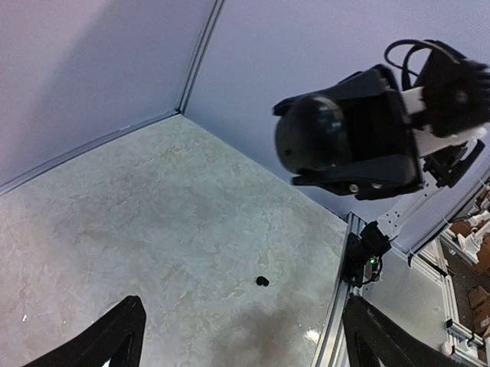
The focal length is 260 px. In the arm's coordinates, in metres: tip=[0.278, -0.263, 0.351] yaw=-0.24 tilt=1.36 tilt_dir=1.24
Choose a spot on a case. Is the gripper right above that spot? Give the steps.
Case: pixel (310, 141)
Spot straight below the gripper: below the image
Offset right in the image ≈ 0.020 m
Offset up in the image ≈ 0.076 m
Image right, in the arm's axes = (cos(yaw), sin(yaw)) = (cos(-0.24), sin(-0.24)) = (0.971, -0.238)
Image up, in the arm's axes = (-sin(yaw), cos(yaw)) = (0.238, 0.971)
Move = offset right · image right + offset up · image up = 0.020 · (0.971, -0.238) + 0.076 · (0.238, 0.971) = (0.038, 0.069) m
New position = tip + move = (0.278, -0.263) + (0.038, 0.069) = (0.316, -0.194) m
Distance to move = √(0.038² + 0.069²) = 0.079 m
Lined up (within 0.02 m)? 0.079 ≥ 0.02, so no
